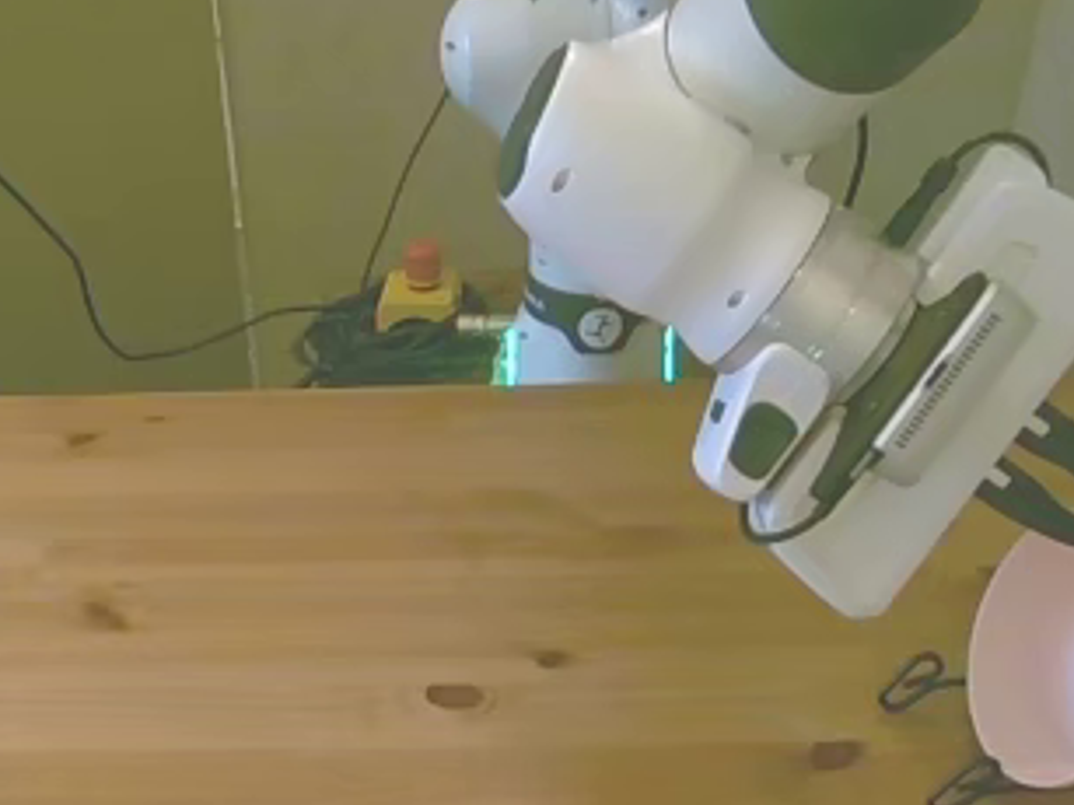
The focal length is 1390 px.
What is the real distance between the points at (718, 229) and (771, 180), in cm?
3.8
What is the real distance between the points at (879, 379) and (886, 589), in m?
0.092
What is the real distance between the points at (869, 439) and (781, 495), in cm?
4.6
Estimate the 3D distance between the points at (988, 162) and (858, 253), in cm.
7.7
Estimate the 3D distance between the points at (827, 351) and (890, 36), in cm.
12.2
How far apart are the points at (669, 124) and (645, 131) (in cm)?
1.2
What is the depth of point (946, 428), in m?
0.586
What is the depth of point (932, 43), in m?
0.529
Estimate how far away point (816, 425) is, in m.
0.574
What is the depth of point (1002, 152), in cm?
58.2
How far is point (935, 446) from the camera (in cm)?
58.7
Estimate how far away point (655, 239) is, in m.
0.559
